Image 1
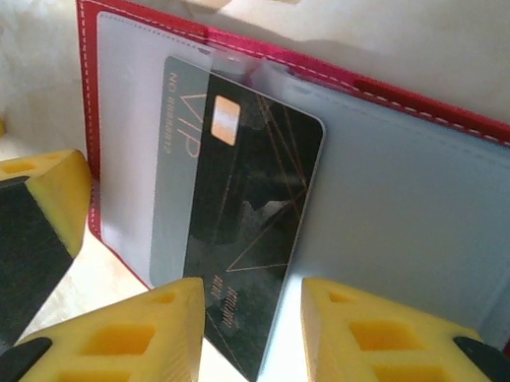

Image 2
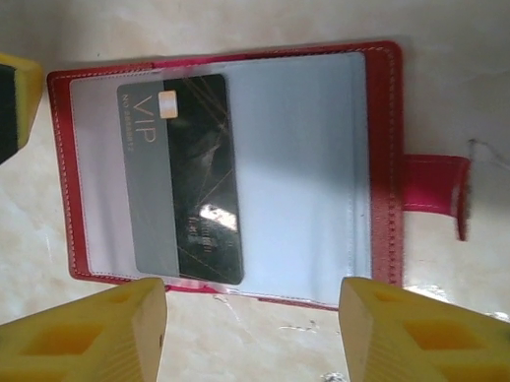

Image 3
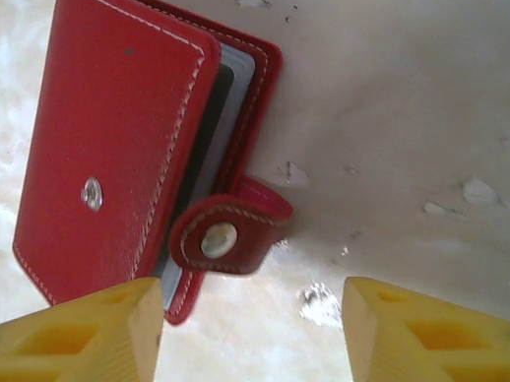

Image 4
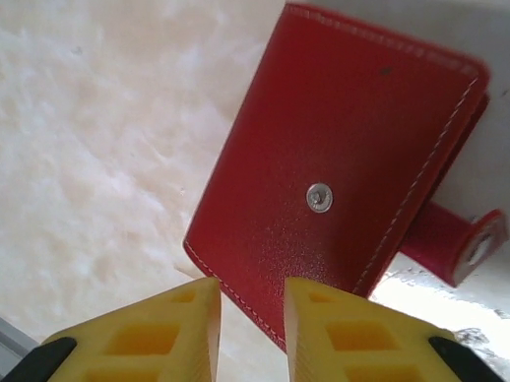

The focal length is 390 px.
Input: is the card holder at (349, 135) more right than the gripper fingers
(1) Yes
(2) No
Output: 1
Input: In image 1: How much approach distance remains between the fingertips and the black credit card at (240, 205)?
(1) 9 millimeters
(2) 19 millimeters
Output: 2
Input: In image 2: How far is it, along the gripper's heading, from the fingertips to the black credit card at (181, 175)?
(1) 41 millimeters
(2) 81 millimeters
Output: 2
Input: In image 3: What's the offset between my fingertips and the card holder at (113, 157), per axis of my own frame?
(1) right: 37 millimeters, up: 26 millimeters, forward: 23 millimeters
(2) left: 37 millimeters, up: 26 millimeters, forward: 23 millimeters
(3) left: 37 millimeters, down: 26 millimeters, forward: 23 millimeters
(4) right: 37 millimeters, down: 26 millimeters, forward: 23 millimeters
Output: 2
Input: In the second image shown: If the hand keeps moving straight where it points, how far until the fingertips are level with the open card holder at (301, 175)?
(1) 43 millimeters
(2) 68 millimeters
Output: 2
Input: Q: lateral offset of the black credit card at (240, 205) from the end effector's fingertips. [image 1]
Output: left: 3 millimeters
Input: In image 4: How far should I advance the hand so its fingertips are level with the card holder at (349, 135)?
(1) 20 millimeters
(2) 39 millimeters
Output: 2
